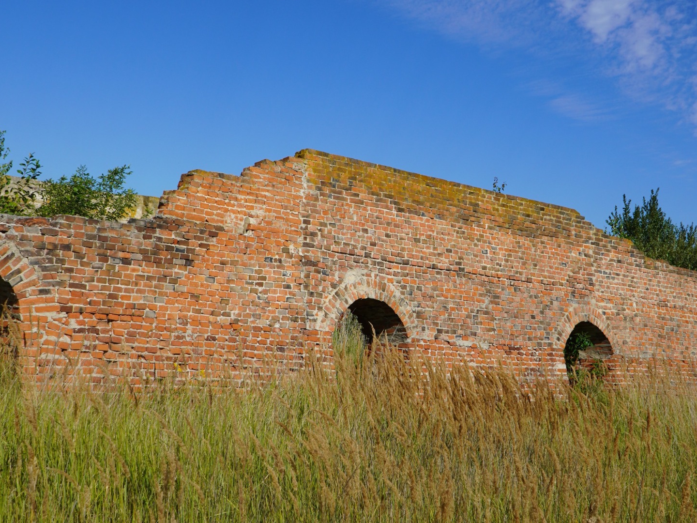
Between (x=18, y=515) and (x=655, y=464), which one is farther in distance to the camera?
(x=655, y=464)

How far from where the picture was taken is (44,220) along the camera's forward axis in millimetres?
6425

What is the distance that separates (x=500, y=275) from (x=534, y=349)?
1.49 meters

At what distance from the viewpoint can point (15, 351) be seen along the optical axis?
20.6ft

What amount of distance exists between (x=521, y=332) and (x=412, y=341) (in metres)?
2.46

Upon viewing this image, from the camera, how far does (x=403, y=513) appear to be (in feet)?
11.0

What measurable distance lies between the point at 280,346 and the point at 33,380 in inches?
156

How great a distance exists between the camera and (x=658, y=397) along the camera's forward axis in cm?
686

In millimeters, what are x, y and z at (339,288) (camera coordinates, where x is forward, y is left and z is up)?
(8305, 129, -387)

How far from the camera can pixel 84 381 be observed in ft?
14.9

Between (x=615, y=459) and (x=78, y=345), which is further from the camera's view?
(x=78, y=345)

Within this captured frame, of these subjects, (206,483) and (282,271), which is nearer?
(206,483)

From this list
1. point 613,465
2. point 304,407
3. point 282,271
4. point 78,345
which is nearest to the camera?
point 613,465

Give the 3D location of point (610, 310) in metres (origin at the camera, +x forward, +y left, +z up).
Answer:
(11.58, -5.26, -0.98)

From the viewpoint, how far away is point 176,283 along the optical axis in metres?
7.15

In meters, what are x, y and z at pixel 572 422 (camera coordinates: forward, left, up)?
(4.94, -1.92, -1.38)

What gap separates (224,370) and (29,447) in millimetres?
2095

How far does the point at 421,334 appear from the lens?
901 centimetres

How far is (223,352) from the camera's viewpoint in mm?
7353

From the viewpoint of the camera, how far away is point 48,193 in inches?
494

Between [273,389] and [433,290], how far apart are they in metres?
4.66

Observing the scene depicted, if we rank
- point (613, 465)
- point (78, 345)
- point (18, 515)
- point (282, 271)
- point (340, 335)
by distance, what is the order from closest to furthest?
point (18, 515)
point (613, 465)
point (78, 345)
point (282, 271)
point (340, 335)

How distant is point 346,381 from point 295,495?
4.32 feet
